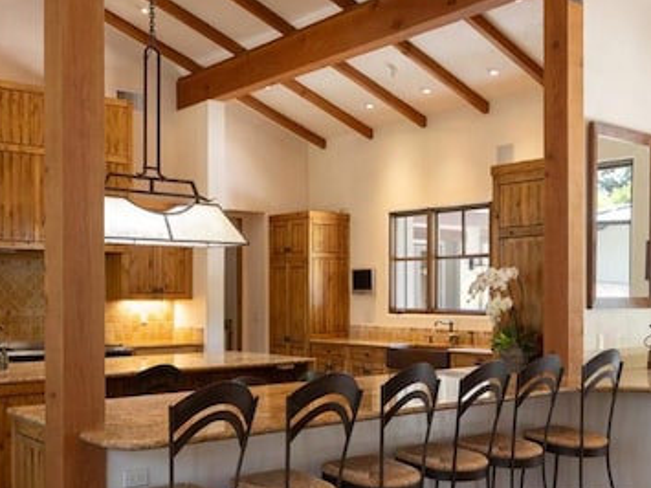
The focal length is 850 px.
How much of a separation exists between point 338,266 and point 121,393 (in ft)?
15.7

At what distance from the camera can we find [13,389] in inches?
196

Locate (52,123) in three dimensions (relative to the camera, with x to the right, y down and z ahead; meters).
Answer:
(-1.21, -0.53, 3.65)

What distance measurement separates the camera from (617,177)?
22.2 ft

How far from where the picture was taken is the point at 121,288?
29.4 feet

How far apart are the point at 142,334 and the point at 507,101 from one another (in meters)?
4.61

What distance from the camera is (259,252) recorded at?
10.7 meters

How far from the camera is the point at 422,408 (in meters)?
4.61

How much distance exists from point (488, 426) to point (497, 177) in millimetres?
2421

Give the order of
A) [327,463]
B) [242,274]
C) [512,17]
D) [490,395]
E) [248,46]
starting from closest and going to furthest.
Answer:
[327,463] < [490,395] < [512,17] < [248,46] < [242,274]

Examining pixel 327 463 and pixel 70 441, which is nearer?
pixel 70 441

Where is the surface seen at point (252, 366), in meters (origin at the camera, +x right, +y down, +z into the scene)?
(-0.58, 0.95, 6.62)

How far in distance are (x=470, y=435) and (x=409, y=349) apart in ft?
10.8

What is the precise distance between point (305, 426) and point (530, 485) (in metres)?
2.48

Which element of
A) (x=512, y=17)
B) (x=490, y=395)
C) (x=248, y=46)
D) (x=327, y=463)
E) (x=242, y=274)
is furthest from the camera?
(x=242, y=274)

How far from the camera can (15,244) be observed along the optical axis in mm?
7761

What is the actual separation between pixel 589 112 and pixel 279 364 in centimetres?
302

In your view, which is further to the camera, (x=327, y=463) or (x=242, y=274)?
(x=242, y=274)

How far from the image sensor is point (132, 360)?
658cm

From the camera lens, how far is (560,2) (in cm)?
567

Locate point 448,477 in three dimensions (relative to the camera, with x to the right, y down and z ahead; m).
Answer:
(0.63, 1.20, 4.47)

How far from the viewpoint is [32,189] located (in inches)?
310

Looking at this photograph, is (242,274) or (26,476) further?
(242,274)
